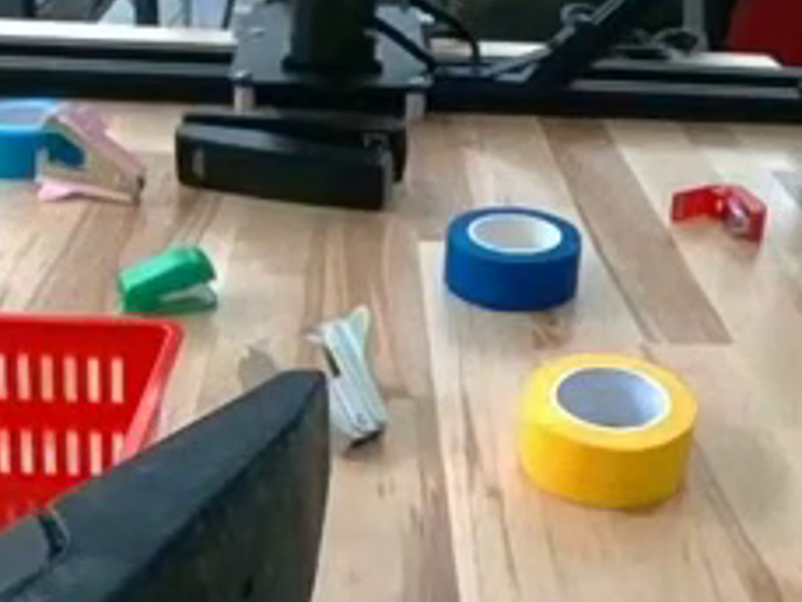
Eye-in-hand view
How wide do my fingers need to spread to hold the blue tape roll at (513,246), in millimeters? My estimate is 62 millimeters.
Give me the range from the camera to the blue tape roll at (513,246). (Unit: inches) That's 20.6 inches.
